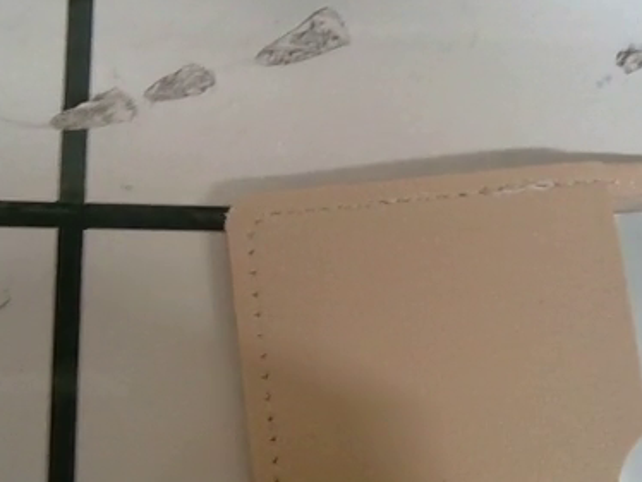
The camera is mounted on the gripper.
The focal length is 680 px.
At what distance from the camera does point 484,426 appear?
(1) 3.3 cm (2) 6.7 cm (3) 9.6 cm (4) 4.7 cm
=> (3)
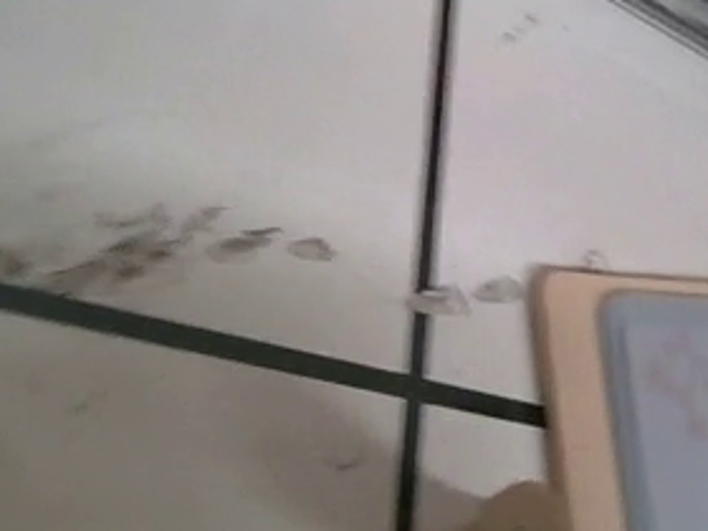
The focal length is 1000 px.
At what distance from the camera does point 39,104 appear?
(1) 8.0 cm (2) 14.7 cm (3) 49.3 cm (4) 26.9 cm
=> (2)
